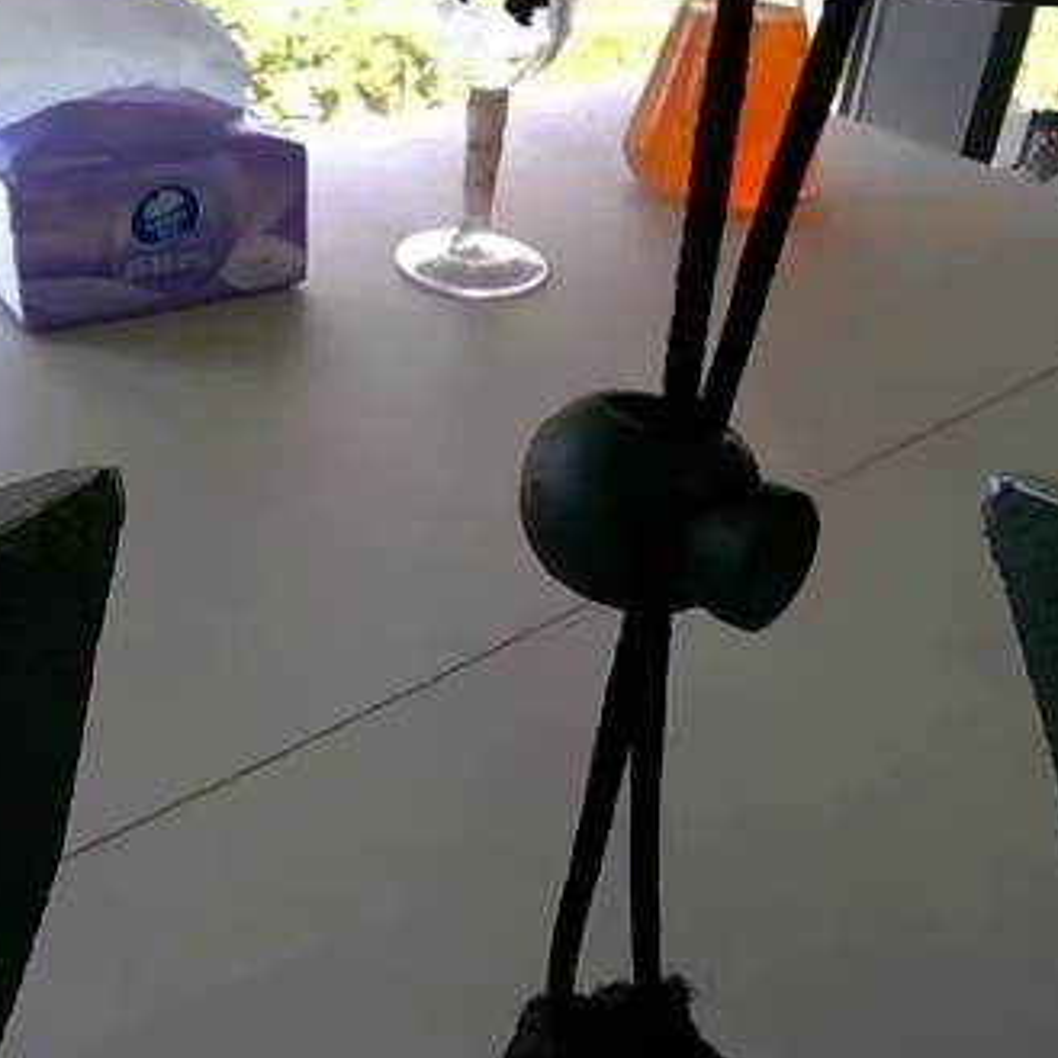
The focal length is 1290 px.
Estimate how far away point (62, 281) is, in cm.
46.5
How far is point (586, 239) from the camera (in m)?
0.600
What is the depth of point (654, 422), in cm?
10.2
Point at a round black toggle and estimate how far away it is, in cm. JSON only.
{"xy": [622, 483], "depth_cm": 10.1}
